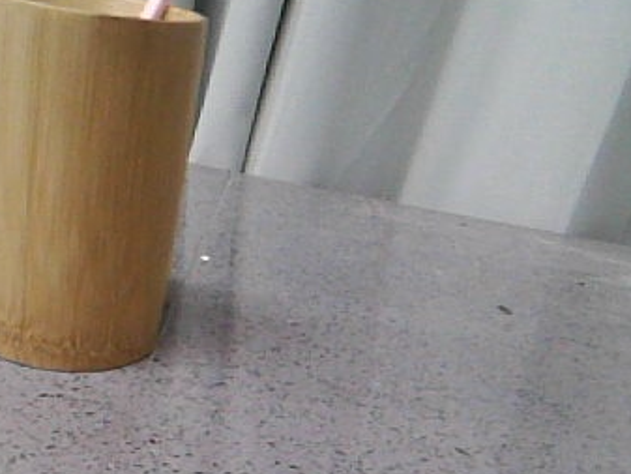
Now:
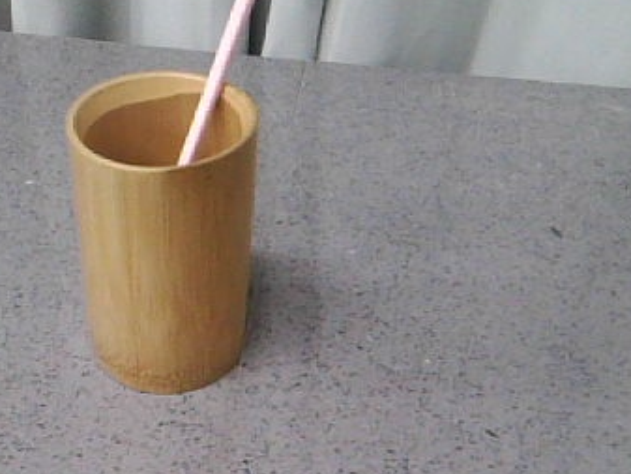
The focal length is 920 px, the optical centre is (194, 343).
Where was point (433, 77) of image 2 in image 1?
[361, 198]
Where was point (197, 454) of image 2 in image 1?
[88, 426]
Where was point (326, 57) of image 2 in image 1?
[253, 170]
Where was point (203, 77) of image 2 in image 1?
[143, 1]
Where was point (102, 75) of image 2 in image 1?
hidden
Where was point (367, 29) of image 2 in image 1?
[297, 145]
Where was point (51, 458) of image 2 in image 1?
out of view
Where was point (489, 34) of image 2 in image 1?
[414, 175]
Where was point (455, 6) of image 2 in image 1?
[383, 139]
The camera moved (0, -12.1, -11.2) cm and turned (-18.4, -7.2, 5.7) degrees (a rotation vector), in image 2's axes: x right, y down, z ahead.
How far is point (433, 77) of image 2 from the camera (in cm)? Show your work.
In image 1: (361, 198)
Lens distortion: small
Corrected for the turn = (361, 198) rotated by (18.4, 7.2, -5.7) degrees = (478, -170)
Parallax in y = -170 − 77 = -247 px
Pixels from centre = -170 − 343 = -513 px
Depth = (focal length × move down − pixels from centre × move ahead) ÷ parallax = (920 × (-12.1) − (-513) × (-11.2)) ÷ (-247) = (-11132 − 5745.6) ÷ (-247) = -16877.6 ÷ (-247) = 68.3 cm
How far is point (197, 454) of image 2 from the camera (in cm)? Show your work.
In image 1: (88, 426)
Lens distortion: small
Corrected for the turn = (88, 426) rotated by (18.4, 7.2, -5.7) degrees = (198, 132)
Parallax in y = 132 − 454 = -322 px
Pixels from centre = 132 − 343 = -211 px
Depth = (focal length × move down − pixels from centre × move ahead) ÷ parallax = (920 × (-12.1) − (-211) × (-11.2)) ÷ (-322) = (-11132 − 2363.2) ÷ (-322) = -13495.2 ÷ (-322) = 41.9 cm
